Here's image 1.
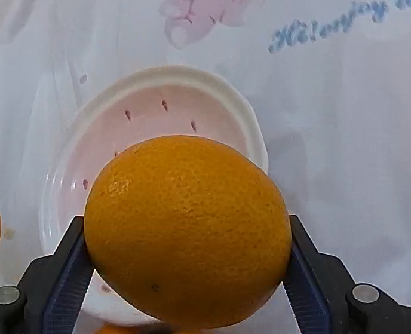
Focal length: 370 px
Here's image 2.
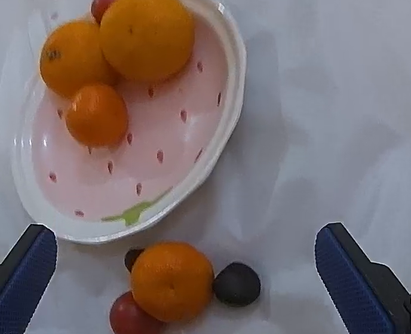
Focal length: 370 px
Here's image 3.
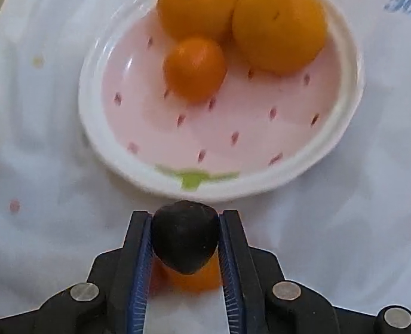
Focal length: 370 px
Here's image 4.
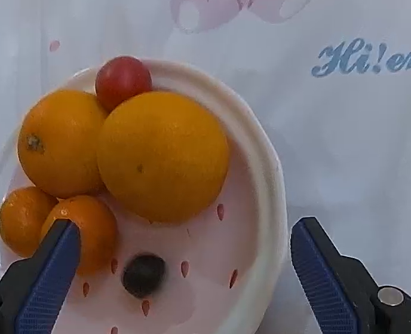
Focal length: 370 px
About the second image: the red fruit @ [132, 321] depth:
19 cm
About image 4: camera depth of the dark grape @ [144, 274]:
19 cm
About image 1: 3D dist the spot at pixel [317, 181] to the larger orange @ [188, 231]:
15 cm
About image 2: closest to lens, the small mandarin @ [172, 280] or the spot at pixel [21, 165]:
the small mandarin @ [172, 280]
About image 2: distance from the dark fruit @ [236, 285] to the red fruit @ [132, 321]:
6 cm
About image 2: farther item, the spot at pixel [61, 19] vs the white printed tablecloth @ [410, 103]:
the spot at pixel [61, 19]
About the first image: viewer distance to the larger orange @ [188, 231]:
9 cm
